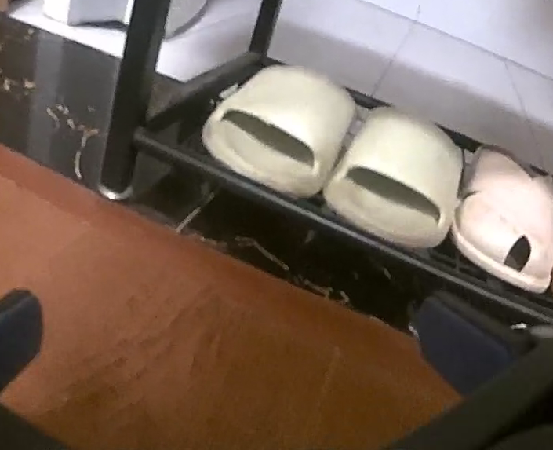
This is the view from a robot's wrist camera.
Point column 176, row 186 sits 18.5 inches from the camera.
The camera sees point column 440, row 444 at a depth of 2.7 inches.
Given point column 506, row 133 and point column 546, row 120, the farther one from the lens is point column 546, row 120.
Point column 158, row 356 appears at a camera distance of 12.4 inches.
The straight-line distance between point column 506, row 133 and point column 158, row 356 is 30.8 inches.
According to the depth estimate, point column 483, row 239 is 16.9 inches from the camera.
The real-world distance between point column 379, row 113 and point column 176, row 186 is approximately 7.1 inches.
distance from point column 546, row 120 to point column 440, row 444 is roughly 47.1 inches
